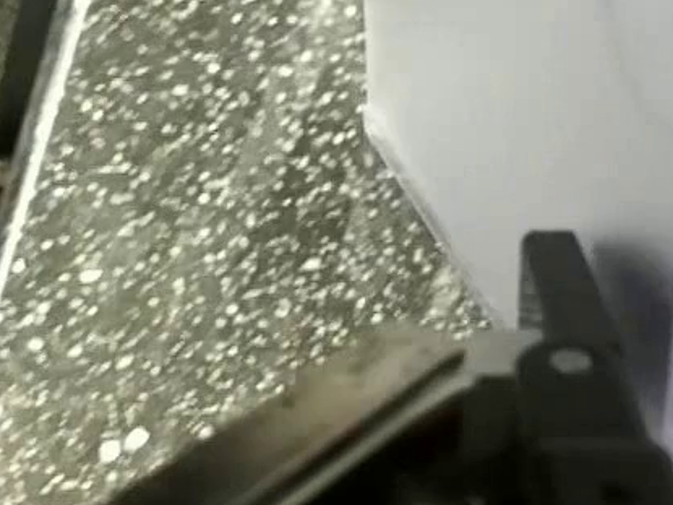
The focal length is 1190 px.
camera to the spot at 15,405 distance pls
A. 39.0in
B. 21.5in
C. 11.9in
D. 70.7in
Answer: C
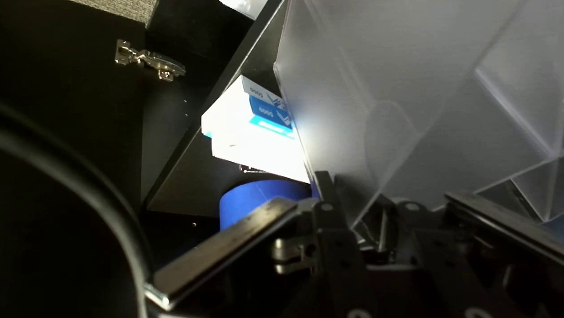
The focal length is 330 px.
camera to the spot at 172,106 distance pls
A. 20.5in
B. 10.1in
Answer: A
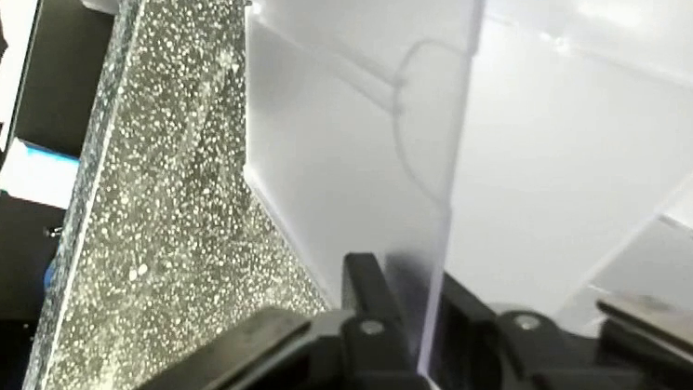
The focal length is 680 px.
camera to the spot at 649,366 distance pls
A. 4.9in
B. 8.8in
Answer: A
